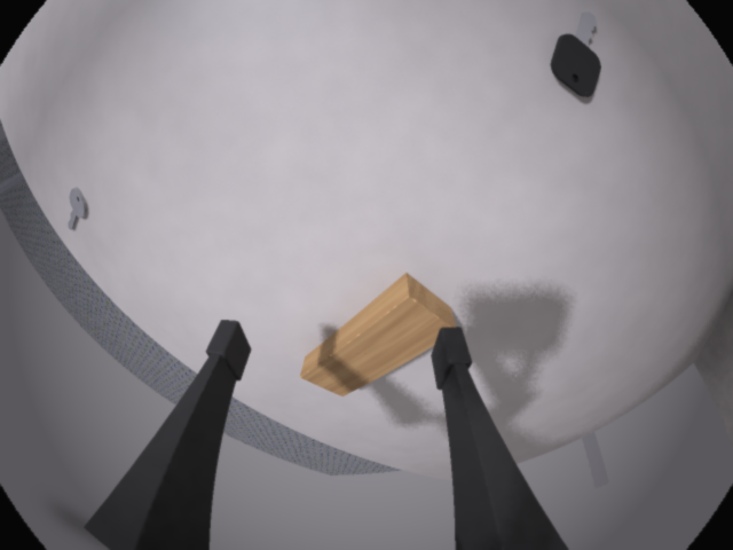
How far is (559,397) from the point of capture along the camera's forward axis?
0.215m

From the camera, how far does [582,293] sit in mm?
129

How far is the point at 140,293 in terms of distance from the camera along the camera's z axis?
0.506 ft

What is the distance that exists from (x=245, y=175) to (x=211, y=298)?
0.290ft

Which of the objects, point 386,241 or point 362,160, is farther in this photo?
point 386,241

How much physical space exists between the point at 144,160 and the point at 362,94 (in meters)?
0.117

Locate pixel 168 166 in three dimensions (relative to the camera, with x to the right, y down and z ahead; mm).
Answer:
(-99, -54, 97)

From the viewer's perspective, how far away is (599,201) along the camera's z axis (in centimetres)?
9.4

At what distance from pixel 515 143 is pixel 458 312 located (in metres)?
0.094

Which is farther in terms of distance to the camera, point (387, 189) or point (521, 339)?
point (521, 339)

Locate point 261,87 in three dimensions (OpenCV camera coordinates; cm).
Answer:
(-4.1, -7.4, 7.9)

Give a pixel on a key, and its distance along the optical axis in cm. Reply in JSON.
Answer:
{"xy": [80, 206], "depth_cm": 10.4}

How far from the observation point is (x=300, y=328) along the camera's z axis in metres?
0.158

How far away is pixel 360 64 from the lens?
74 mm

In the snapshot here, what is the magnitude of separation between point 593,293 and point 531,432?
0.935 ft

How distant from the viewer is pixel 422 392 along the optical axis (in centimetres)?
19.8

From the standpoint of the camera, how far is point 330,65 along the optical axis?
0.245 feet

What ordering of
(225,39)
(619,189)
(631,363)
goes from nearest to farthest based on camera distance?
(225,39) < (619,189) < (631,363)

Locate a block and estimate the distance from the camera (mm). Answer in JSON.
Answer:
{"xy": [378, 338], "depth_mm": 131}
